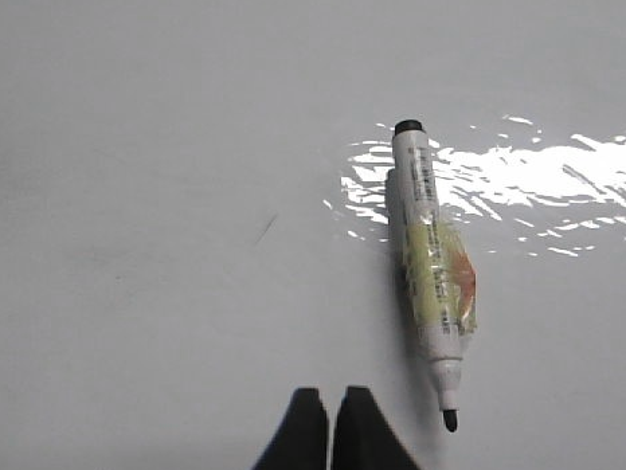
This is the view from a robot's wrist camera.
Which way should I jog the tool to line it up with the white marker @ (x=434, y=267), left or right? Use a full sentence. Compared with the jaws, the white marker @ (x=434, y=267) is off to the right.
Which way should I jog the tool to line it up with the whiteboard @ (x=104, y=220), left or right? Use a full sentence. Compared with the jaws, the whiteboard @ (x=104, y=220) is off to the left.
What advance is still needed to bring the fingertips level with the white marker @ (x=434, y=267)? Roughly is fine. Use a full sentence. The axial distance from the jaws to the white marker @ (x=434, y=267) is 143 mm.
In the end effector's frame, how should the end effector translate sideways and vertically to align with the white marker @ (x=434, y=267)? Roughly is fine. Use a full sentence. Aligning the claw with the white marker @ (x=434, y=267) in the gripper's frame takes 43 mm right and 27 mm down.
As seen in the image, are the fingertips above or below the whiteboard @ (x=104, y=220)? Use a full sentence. In the image, the fingertips are below the whiteboard @ (x=104, y=220).
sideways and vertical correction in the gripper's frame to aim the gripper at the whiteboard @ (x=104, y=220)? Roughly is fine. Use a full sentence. The sideways and vertical offset from the gripper's axis to the whiteboard @ (x=104, y=220) is 98 mm left and 20 mm down.
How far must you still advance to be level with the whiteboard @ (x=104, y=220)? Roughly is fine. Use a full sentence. For the fingertips to be even with the whiteboard @ (x=104, y=220), the arm must advance 184 mm.
